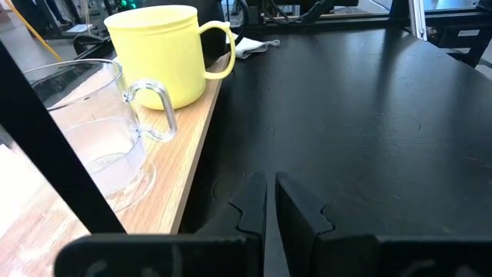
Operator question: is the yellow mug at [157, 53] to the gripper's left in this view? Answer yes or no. Yes
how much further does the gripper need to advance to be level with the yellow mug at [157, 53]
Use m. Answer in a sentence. The forward distance from the fingertips along the gripper's pointing direction to the yellow mug at [157, 53] is 0.149 metres.
